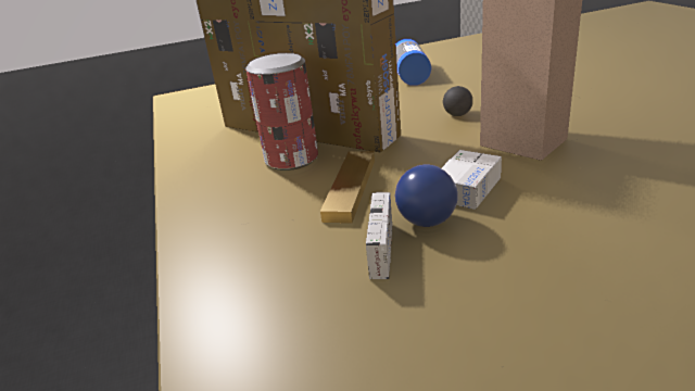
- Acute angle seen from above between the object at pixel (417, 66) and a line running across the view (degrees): 87 degrees
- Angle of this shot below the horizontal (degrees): 29 degrees
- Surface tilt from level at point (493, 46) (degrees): 90 degrees
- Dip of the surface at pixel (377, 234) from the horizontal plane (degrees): 0 degrees
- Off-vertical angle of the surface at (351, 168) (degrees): 90 degrees
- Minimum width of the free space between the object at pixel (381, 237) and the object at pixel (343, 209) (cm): 2.3cm
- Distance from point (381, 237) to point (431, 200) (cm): 6.4cm
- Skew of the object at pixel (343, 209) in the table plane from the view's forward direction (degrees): 15 degrees
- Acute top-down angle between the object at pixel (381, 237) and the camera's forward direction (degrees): 9 degrees
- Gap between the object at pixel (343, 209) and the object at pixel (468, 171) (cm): 7.2cm
